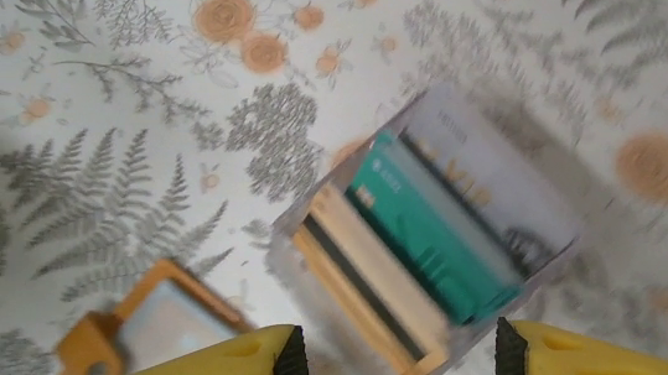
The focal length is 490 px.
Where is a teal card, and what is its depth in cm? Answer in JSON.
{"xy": [431, 224], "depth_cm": 21.6}
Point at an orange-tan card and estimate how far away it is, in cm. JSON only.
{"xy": [387, 269], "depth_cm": 21.6}
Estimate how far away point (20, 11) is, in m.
0.327
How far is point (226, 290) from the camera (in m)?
0.265
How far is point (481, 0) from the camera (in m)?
0.331
